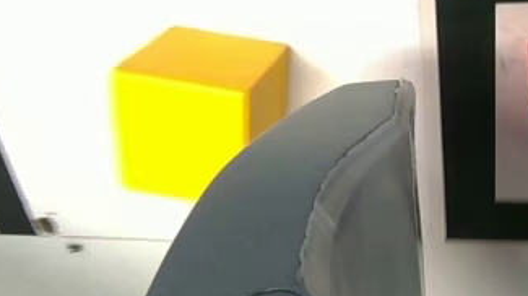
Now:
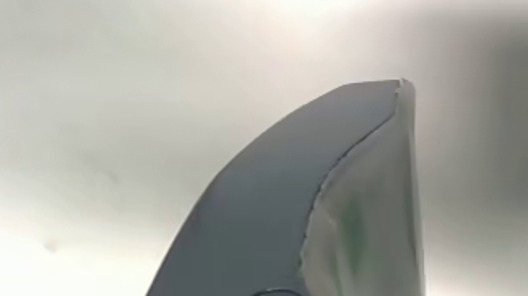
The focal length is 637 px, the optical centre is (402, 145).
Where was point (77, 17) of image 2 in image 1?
out of view
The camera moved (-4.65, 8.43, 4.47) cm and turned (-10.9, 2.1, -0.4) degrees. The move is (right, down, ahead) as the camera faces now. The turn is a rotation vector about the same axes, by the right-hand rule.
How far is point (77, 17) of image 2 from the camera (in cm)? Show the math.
Match in image 1: out of view, so can't triangulate
Depth: about 25.5 cm
